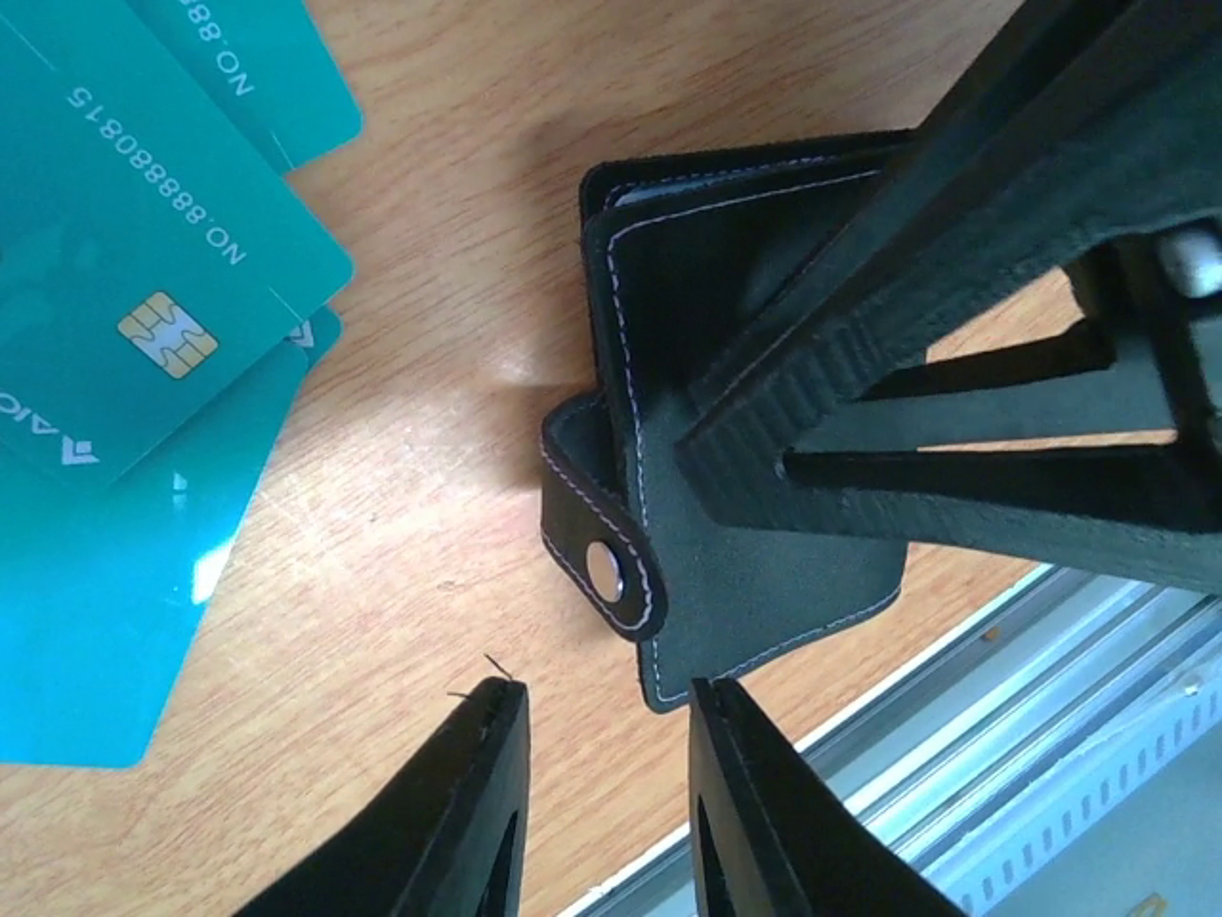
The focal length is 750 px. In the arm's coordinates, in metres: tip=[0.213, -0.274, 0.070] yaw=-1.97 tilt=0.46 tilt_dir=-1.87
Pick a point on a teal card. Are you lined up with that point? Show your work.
Teal card: at (163, 258)
Spot straight below the gripper: (474, 513)
Offset right in the image ≈ -0.043 m
Offset up in the image ≈ 0.053 m
Image right, in the arm's axes = (cos(yaw), sin(yaw)) = (cos(-1.97), sin(-1.97)) = (-0.389, -0.921)
Image up, in the arm's axes = (-sin(yaw), cos(yaw)) = (0.921, -0.389)
Move = offset right × image right + offset up × image up = -0.043 × (-0.389, -0.921) + 0.053 × (0.921, -0.389) = (0.066, 0.019) m
Target = tip + move = (0.213, -0.274) + (0.066, 0.019) = (0.279, -0.255) m
Length of the move = √(0.066² + 0.019²) = 0.069 m
Lined up (within 0.02 m)? 0.069 ≥ 0.02, so no
